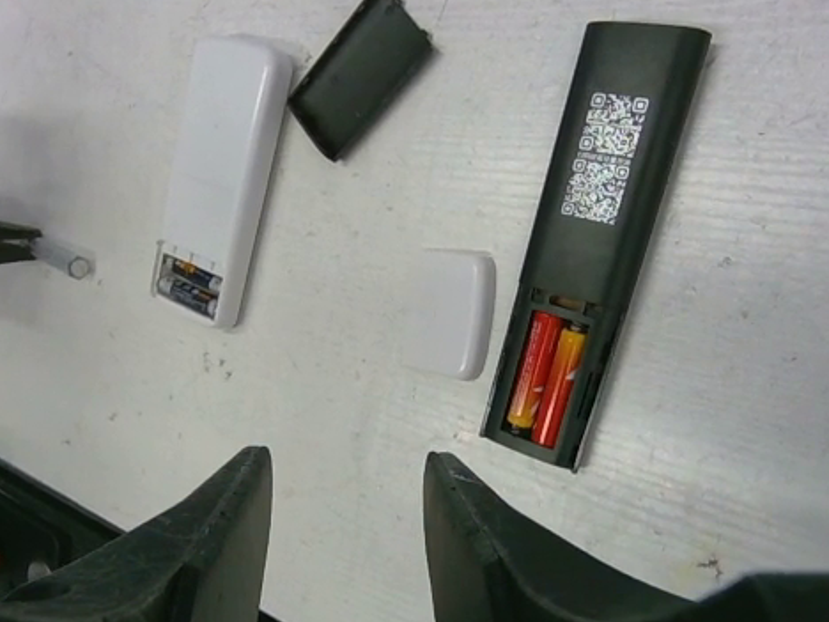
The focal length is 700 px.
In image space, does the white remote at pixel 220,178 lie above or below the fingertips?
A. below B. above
B.
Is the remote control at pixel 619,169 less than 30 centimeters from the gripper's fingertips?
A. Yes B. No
A.
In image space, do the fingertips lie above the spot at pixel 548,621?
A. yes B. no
A.
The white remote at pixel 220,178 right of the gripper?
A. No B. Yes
A.
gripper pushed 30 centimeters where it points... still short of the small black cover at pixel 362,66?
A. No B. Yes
A.
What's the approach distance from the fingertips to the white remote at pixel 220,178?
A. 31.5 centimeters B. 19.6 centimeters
B.
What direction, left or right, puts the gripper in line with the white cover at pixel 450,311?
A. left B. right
B.
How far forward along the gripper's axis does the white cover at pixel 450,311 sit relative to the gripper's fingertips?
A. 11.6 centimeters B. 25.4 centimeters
A.
